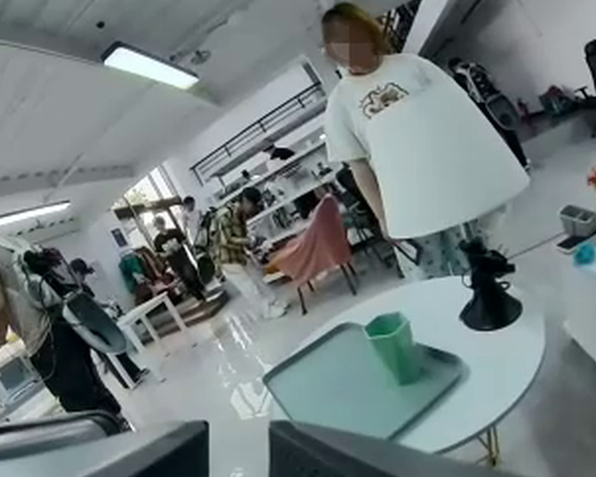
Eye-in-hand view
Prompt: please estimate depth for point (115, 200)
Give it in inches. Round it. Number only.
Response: 162

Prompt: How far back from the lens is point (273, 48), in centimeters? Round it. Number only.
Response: 358

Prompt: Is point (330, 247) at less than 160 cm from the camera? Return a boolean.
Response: false

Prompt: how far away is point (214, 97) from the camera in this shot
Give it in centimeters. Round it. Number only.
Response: 386

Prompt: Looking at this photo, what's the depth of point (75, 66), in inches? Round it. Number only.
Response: 73

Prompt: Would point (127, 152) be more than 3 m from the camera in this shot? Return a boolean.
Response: true

